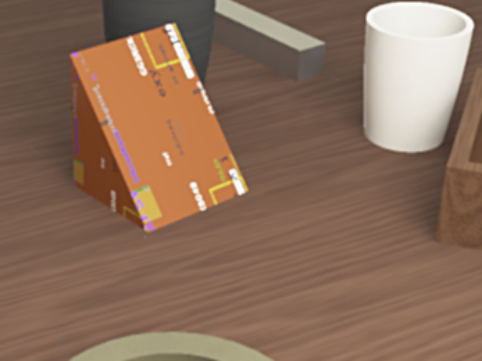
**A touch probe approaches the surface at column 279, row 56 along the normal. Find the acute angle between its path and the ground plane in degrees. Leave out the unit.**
0

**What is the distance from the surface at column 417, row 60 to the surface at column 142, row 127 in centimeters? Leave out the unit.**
15.9

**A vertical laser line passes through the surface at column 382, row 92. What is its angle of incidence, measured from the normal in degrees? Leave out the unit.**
85

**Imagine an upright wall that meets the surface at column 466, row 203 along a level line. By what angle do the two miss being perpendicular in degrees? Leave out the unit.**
90

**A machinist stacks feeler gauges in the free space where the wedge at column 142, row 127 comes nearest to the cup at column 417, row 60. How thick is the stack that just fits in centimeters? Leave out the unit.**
9.7

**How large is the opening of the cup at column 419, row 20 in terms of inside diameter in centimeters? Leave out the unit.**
5.2

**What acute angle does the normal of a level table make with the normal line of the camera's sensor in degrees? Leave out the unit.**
62

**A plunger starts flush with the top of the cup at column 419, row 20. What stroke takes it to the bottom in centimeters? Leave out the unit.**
6.6

